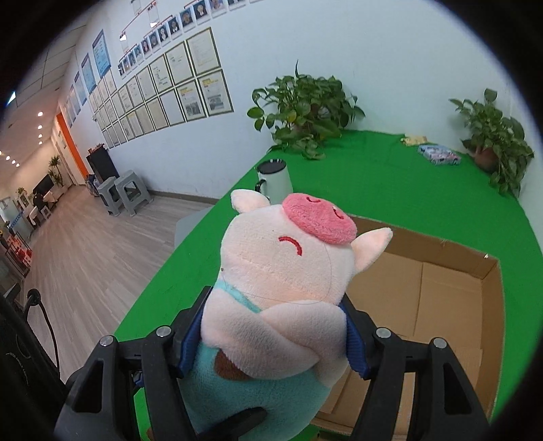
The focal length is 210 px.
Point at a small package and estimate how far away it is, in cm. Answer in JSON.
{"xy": [438, 155], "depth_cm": 56.7}
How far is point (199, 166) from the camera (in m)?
1.564
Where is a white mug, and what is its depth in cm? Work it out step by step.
Location: (274, 184)
Edges: (255, 187), (289, 177)
Span in the image = √((289 - 255)² + (187 - 177)²) = 35 px
Actual span ≈ 8.5 cm
Distance = focal length × actual span / span in the image = 210 × 8.5 / 35 = 51.0 cm
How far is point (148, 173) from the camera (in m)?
1.990
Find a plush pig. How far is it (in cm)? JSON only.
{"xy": [272, 346], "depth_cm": 6.9}
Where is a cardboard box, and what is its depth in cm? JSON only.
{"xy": [427, 288], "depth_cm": 28.5}
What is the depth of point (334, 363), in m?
0.077
